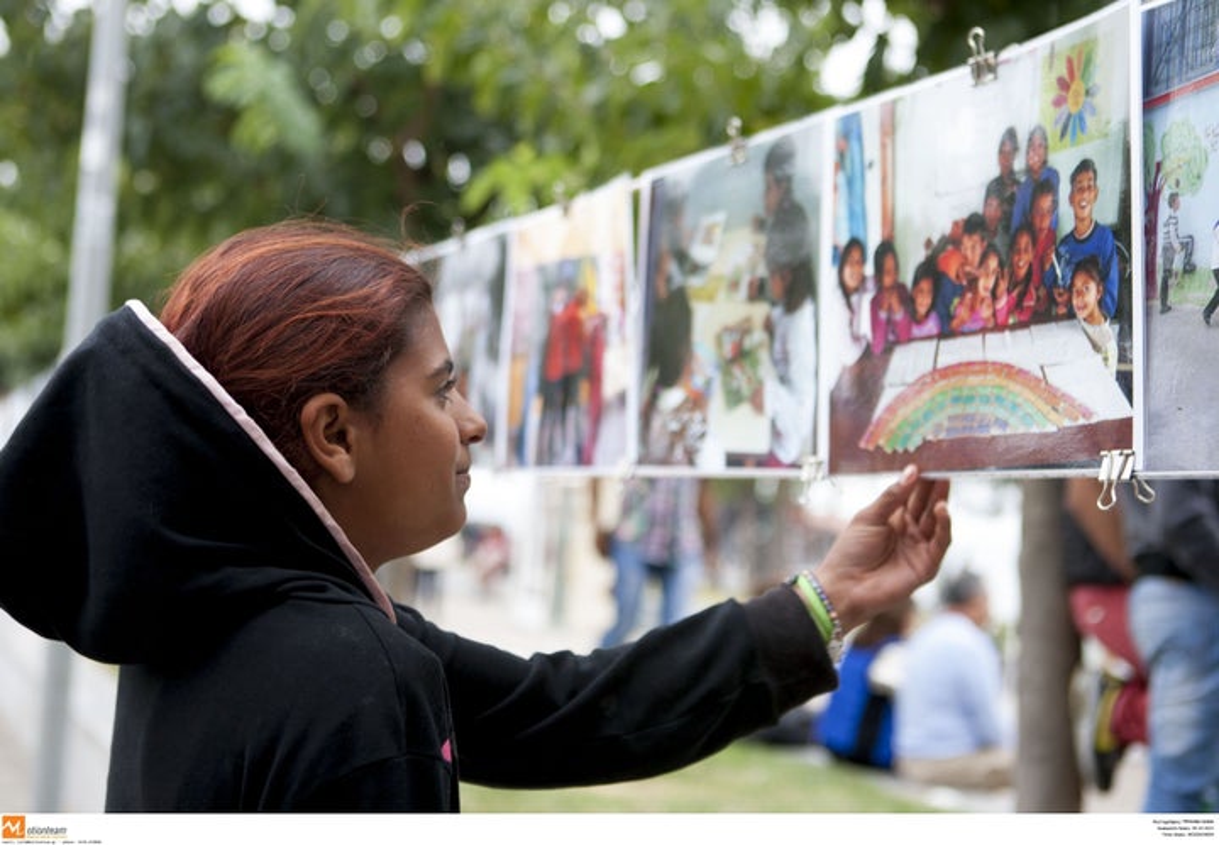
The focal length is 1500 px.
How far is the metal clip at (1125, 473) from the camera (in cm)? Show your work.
Edges: (1110, 450), (1110, 510)
True size: about 7.7 cm
Apparent size = 510 - 450 = 60 px
Depth = focal length * true size / apparent size = 1500 * 7.7 / 60 = 192.5 cm
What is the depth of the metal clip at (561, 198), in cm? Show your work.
Edges: (555, 182), (568, 214)
True size: about 8.2 cm
Apparent size = sqrt((568 - 555)^2 + (214 - 182)^2) = 35 px
Depth = focal length * true size / apparent size = 1500 * 8.2 / 35 = 351.4 cm
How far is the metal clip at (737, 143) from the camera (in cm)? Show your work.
Edges: (732, 115), (740, 164)
True size: about 9.3 cm
Apparent size = sqrt((740 - 732)^2 + (164 - 115)^2) = 50 px
Depth = focal length * true size / apparent size = 1500 * 9.3 / 50 = 279.0 cm
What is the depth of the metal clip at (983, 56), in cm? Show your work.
Edges: (978, 25), (979, 85)
True size: about 8.9 cm
Apparent size = sqrt((979 - 978)^2 + (85 - 25)^2) = 60 px
Depth = focal length * true size / apparent size = 1500 * 8.9 / 60 = 222.5 cm
